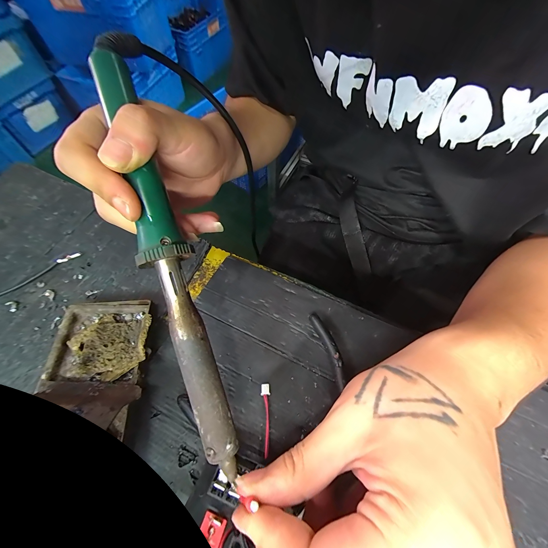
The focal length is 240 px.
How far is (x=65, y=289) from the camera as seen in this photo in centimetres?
23.8

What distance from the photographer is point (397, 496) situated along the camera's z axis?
0.262 ft

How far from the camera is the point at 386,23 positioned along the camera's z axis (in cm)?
17.2

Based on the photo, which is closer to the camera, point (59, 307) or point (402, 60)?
point (402, 60)

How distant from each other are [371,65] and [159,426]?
1.129ft

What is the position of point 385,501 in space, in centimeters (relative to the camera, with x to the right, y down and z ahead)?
(3.7, 7.5, 8.1)

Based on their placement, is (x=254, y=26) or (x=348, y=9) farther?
(x=254, y=26)

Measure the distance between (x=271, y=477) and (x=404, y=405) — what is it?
0.222 feet

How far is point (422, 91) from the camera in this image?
19.8 cm

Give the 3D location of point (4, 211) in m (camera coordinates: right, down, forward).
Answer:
(-0.289, -0.067, 0.261)

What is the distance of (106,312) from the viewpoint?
0.714 feet

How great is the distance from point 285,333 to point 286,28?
0.280m

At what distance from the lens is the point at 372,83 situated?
22.0cm

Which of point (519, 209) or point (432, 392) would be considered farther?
point (519, 209)

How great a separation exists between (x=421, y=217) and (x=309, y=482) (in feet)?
1.055

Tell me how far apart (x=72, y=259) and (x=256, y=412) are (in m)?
0.235

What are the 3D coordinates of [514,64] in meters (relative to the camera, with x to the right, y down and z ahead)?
(0.152, -0.133, 0.155)

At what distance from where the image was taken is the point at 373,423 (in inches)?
4.12

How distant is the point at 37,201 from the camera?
272 mm

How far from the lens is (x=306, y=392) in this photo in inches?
7.79

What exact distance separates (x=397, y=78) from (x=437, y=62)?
0.029 meters

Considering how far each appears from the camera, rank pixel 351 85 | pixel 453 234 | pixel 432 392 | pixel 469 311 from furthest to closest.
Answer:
pixel 453 234 → pixel 351 85 → pixel 469 311 → pixel 432 392

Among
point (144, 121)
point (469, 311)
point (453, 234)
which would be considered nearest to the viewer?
point (144, 121)
